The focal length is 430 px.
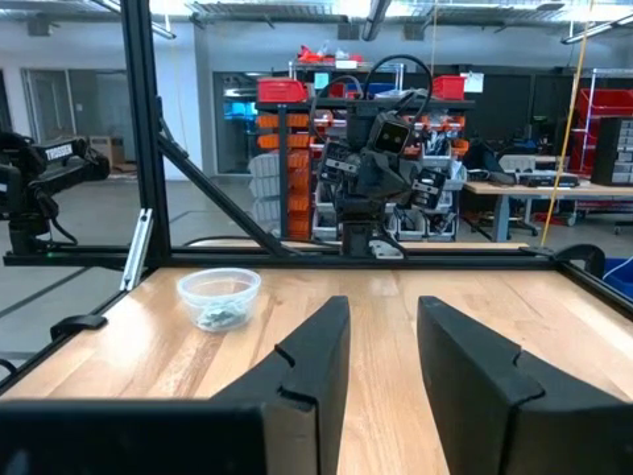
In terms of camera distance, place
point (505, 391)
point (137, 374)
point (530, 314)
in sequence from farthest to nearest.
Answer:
point (530, 314) > point (137, 374) > point (505, 391)

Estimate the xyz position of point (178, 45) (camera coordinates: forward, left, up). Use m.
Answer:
(4.989, 1.577, 2.207)

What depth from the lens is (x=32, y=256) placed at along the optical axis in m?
0.770

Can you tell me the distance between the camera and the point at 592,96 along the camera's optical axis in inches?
136.20

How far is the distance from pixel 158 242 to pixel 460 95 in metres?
1.845

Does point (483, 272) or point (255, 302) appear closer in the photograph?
point (255, 302)

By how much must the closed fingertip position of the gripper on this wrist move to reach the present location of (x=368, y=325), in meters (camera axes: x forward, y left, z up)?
(0.442, -0.052, -0.094)

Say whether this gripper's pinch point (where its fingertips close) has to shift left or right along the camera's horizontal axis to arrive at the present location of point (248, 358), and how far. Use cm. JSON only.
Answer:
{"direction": "left", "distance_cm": 9.1}

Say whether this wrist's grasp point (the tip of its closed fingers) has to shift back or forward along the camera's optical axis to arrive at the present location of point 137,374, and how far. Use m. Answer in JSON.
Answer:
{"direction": "forward", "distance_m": 0.343}

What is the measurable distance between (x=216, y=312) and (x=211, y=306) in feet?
0.033

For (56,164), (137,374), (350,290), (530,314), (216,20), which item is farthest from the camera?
(216,20)

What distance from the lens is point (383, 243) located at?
2.647 ft

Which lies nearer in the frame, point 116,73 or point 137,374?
point 137,374

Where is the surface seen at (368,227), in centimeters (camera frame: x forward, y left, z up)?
(76.4, -9.4, 1.8)

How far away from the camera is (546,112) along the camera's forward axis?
12.019ft

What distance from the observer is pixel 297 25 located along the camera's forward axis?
196.17 inches

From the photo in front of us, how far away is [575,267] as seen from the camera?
2.338 feet

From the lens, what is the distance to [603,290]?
622 mm

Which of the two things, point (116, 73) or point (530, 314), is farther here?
point (116, 73)

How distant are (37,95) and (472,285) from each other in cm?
589.1

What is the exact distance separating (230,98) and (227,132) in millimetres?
403

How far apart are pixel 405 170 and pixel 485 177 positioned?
188.4 centimetres

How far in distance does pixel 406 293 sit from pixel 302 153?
195.6 cm

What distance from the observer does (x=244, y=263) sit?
775 mm

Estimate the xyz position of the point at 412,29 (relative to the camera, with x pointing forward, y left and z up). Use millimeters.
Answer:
(4815, -1095, 2371)

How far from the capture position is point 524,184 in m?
2.223

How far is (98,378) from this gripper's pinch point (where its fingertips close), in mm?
431
